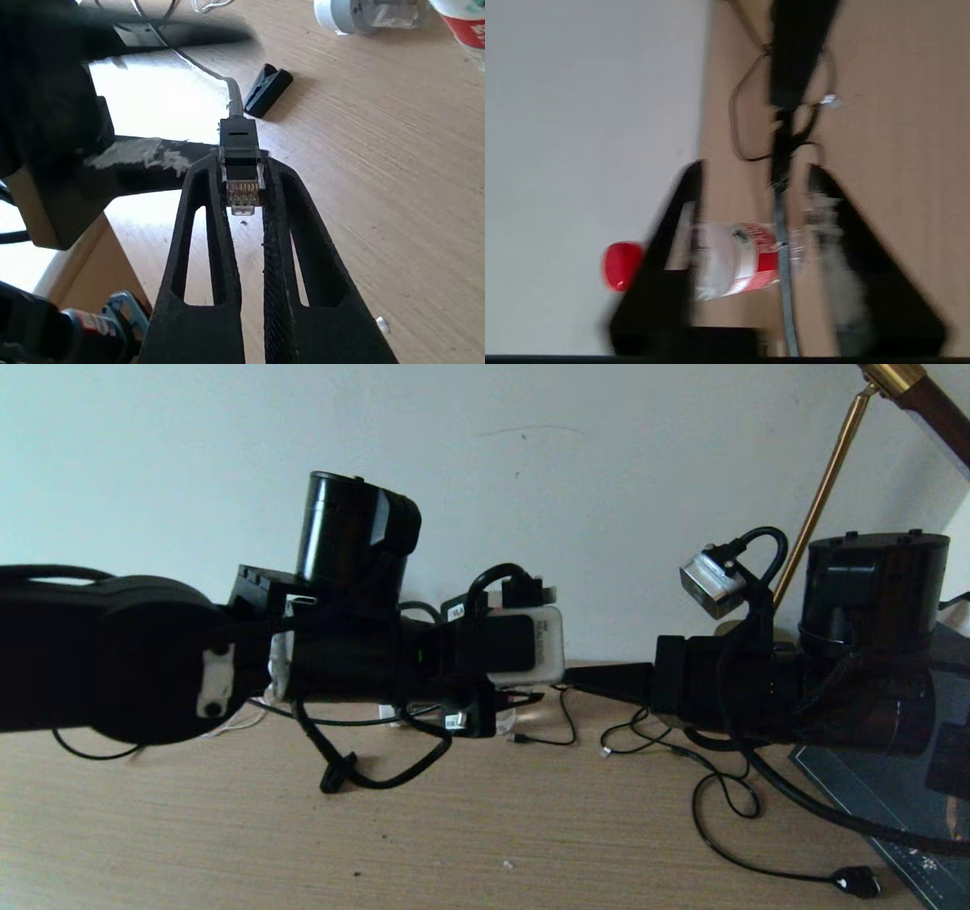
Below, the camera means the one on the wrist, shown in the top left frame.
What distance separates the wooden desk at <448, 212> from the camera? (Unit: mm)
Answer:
Approximately 314 millimeters.
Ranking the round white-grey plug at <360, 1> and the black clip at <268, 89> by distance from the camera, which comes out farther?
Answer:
The black clip is the farther one.
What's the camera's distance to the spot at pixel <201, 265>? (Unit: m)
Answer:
I'd estimate 0.451 meters.
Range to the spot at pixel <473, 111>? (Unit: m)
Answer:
Close to 0.326 meters.
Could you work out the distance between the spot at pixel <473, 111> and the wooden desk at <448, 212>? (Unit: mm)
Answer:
Estimated: 75 millimeters.
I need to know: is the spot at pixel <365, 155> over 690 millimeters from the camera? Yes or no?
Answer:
no
